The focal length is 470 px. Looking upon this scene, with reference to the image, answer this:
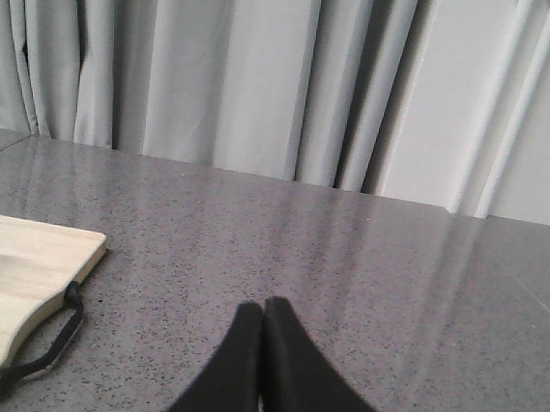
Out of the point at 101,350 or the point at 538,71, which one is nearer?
the point at 101,350

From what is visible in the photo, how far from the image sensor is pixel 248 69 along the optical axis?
0.726m

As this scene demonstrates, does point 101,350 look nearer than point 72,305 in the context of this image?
Yes

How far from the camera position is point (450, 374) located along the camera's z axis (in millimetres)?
373

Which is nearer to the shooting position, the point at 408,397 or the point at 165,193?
the point at 408,397

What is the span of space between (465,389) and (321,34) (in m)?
0.533

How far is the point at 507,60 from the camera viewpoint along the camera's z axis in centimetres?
69.3

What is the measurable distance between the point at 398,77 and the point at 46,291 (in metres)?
0.599

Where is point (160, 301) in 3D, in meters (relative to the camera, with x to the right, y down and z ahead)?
(-0.094, 0.078, 0.388)

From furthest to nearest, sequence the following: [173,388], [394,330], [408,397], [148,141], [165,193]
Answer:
[148,141]
[165,193]
[394,330]
[408,397]
[173,388]

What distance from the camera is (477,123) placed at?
0.739 m

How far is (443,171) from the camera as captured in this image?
2.530 ft

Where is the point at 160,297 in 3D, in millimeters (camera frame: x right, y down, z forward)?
(-95, 76, 392)

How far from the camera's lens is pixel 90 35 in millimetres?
695

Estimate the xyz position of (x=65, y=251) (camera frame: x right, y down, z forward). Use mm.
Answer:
(-176, 38, 397)

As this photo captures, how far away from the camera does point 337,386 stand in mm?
78

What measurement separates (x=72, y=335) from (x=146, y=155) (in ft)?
1.527

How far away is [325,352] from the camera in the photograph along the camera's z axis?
0.367m

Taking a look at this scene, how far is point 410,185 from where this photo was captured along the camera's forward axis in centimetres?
78.4

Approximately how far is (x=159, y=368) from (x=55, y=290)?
0.099m

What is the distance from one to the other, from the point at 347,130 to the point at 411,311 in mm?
392

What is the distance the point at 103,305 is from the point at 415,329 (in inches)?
10.43

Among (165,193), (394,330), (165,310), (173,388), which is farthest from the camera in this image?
(165,193)
